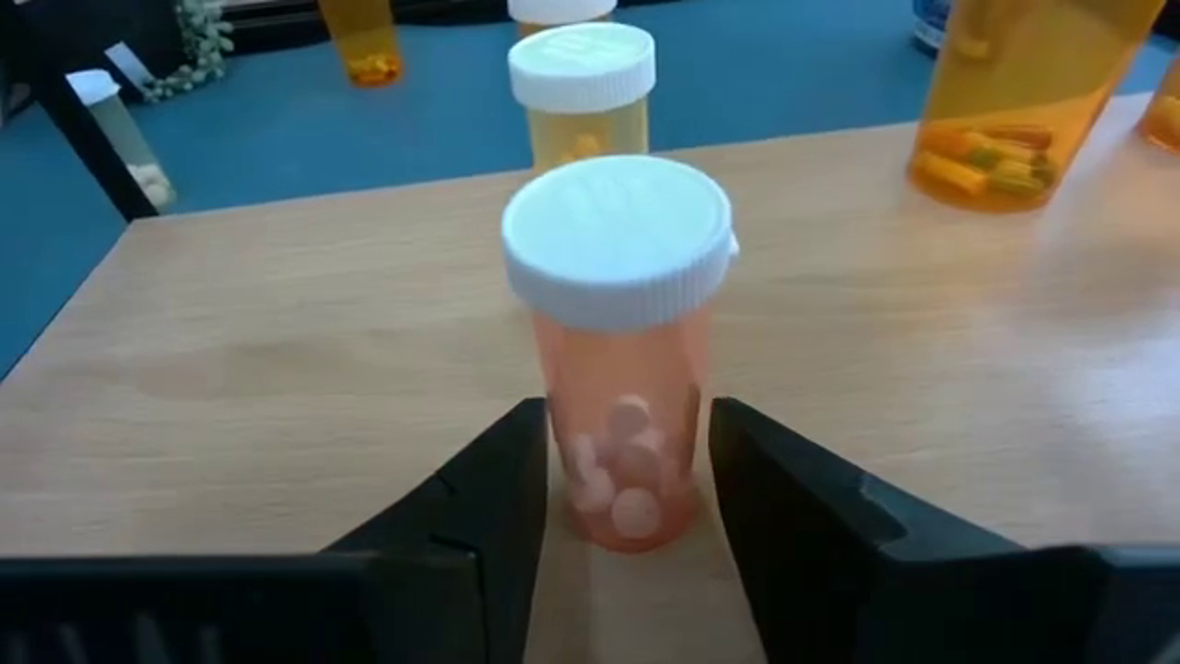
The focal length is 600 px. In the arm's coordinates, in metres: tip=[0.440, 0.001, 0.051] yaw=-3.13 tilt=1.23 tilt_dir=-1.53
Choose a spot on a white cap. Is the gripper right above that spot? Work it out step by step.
White cap: pixel (618, 225)
Spot straight below the gripper: (644, 429)
Gap right in the image ≈ -0.002 m
Gap up in the image ≈ -0.015 m, ignoring height (the point only appears above the landing spot because of the viewpoint)
Image right, in the arm's axes = (cos(yaw), sin(yaw)) = (cos(-3.13), sin(-3.13)) = (-1.000, -0.012)
Image up, in the arm's axes = (-sin(yaw), cos(yaw)) = (0.012, -1.000)
Move = gap right × image right + gap up × image up = -0.002 × (-1.000, -0.012) + (-0.015) × (0.012, -1.000) = (0.002, 0.015) m
Goal = tip + move = (0.440, 0.001) + (0.002, 0.015) = (0.442, 0.016) m
Distance to move = √(0.002² + 0.015²) = 0.015 m
Lined up (within 0.02 m)? 0.015 < 0.02, so yes
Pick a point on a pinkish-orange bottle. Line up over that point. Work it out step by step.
Pinkish-orange bottle: pixel (618, 351)
Spot straight below the gripper: (644, 429)
Gap right in the image ≈ -0.003 m
Gap up in the image ≈ -0.021 m, ignoring height (the point only appears above the landing spot because of the viewpoint)
Image right, in the arm's axes = (cos(yaw), sin(yaw)) = (cos(-3.13), sin(-3.13)) = (-1.000, -0.012)
Image up, in the arm's axes = (-sin(yaw), cos(yaw)) = (0.012, -1.000)
Move = gap right × image right + gap up × image up = -0.003 × (-1.000, -0.012) + (-0.021) × (0.012, -1.000) = (0.003, 0.021) m
Goal = tip + move = (0.440, 0.001) + (0.003, 0.021) = (0.443, 0.022) m
Distance to move = √(0.003² + 0.021²) = 0.021 m
Lined up already (within 0.02 m)? 0.021 ≥ 0.02, so no
